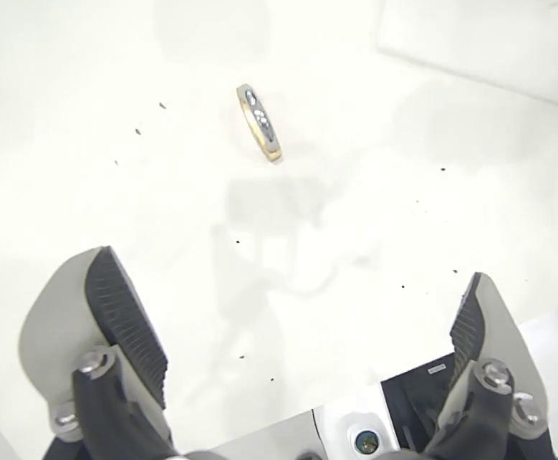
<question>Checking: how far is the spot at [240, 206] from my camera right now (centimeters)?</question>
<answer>About 24.7 centimeters.</answer>
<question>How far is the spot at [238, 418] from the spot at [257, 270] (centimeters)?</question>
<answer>I get 13.1 centimeters.</answer>
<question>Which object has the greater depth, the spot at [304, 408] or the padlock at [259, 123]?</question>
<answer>It would be the spot at [304, 408].</answer>
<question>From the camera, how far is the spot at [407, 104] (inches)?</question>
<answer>Estimated at 9.4 inches.</answer>
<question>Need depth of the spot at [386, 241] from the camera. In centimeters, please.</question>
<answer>25.5 centimeters.</answer>
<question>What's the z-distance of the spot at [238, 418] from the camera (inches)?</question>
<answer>Somewhere near 10.9 inches.</answer>
